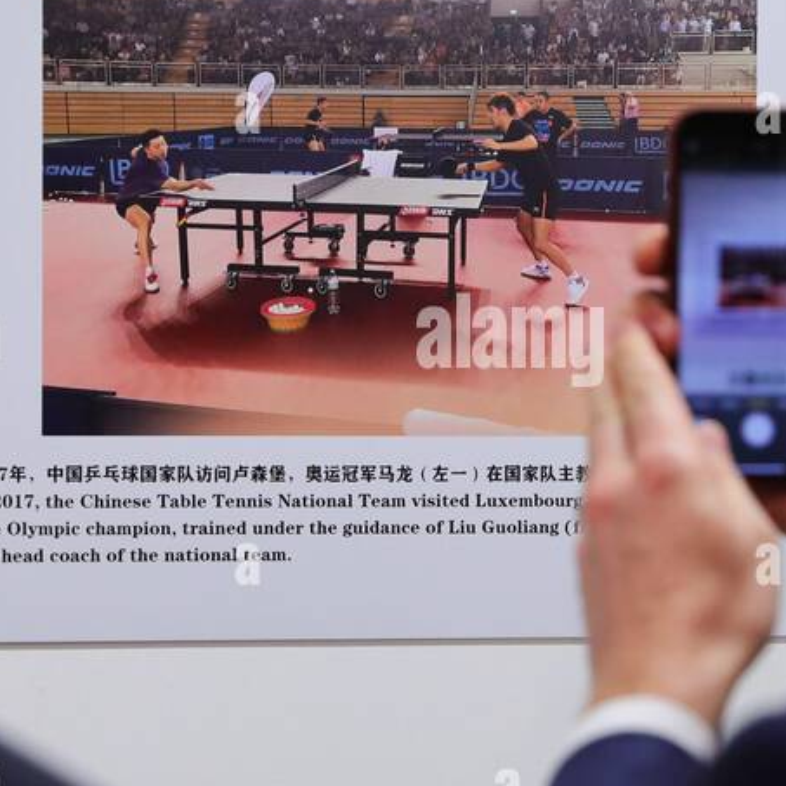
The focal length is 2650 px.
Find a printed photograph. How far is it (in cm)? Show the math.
Position in the image: (365, 148)
Endpoints: (45, 236), (757, 33)
Size in pixels = √((757 - 45)² + (236 - 33)²) = 740 px
Actual size ≈ 57.6 cm
Distance from the camera = focal length × actual size / size in pixels = 2650 × 57.6 / 740 = 206.3 cm
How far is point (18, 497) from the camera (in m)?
2.031
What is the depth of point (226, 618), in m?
2.058
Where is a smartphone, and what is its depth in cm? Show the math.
Position in the image: (764, 283)
Endpoints: (745, 111), (781, 478)
Size in pixels = √((781 - 745)² + (478 - 111)²) = 369 px
Actual size ≈ 14.4 cm
Distance from the camera = focal length × actual size / size in pixels = 2650 × 14.4 / 369 = 103.4 cm
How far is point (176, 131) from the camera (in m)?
2.044
